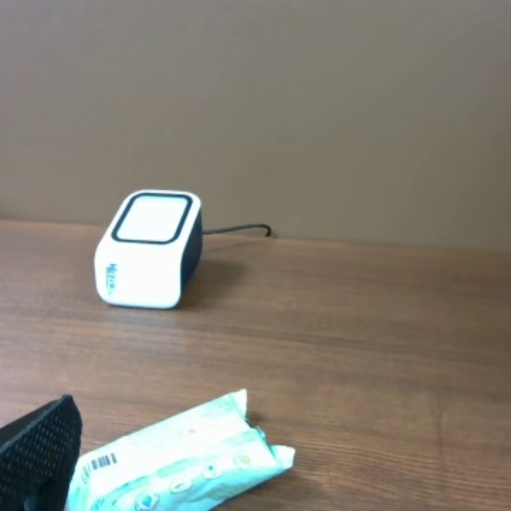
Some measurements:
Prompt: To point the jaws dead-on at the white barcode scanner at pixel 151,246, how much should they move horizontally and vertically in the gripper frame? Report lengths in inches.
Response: 6.0 inches left, 4.3 inches down.

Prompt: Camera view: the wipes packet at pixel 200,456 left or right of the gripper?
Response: Left.

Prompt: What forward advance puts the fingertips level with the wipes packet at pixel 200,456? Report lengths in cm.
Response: 12.1 centimetres.

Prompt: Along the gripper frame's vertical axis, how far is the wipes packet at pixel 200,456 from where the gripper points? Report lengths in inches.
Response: 5.8 inches down.

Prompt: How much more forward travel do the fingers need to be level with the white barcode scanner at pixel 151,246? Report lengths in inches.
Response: 13.5 inches.

